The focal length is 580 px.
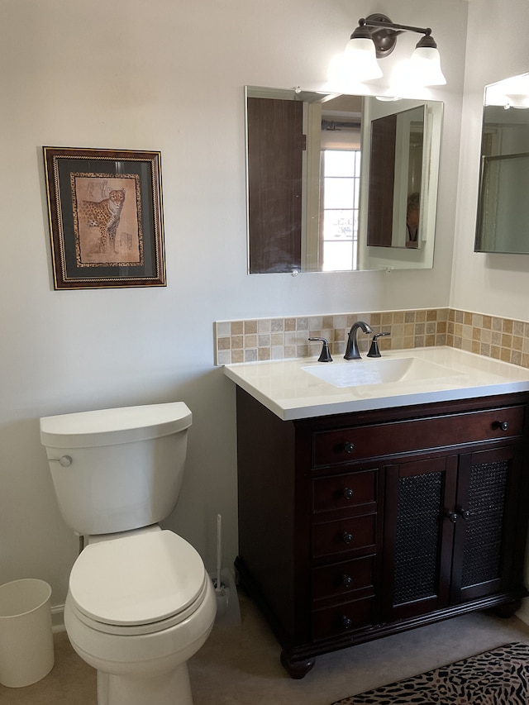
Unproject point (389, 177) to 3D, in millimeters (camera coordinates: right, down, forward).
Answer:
(487, -681, 2270)

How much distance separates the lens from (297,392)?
5.87 feet

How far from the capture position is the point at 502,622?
2.15 meters

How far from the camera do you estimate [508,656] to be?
1.96m

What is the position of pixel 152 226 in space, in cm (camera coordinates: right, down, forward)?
(-38, -43, 200)

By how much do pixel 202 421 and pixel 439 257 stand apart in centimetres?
119

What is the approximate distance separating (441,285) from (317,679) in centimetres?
157

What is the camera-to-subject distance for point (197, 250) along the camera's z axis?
2068 mm

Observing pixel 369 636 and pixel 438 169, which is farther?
pixel 438 169

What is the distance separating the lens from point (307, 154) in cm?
212

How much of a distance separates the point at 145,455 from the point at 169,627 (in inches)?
22.1

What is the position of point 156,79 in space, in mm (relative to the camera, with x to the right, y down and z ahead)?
(-354, -896, 1918)

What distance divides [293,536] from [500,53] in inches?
72.8

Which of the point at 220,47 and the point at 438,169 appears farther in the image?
the point at 438,169

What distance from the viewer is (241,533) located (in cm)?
228

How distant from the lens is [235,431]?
7.32 feet

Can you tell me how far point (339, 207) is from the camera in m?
2.21

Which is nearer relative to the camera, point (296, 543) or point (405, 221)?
point (296, 543)

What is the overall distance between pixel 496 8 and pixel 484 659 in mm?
2282

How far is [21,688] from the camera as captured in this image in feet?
6.09

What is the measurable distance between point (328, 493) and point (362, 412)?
0.27 m
